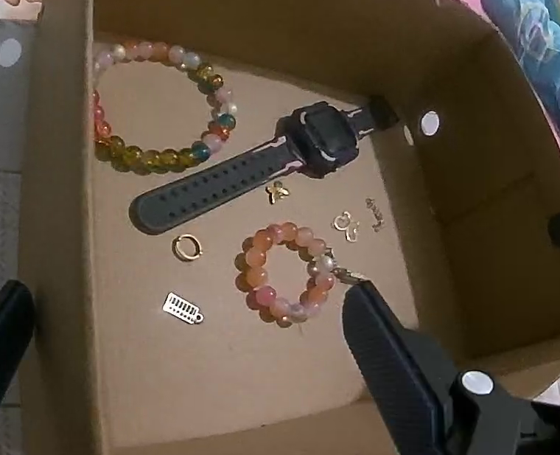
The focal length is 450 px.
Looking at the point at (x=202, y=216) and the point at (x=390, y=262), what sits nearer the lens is the point at (x=202, y=216).
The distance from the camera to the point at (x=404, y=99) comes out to 348mm.
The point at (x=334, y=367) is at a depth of 227mm.
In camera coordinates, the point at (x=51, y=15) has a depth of 132mm.
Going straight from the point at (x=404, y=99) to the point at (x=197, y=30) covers 189mm.
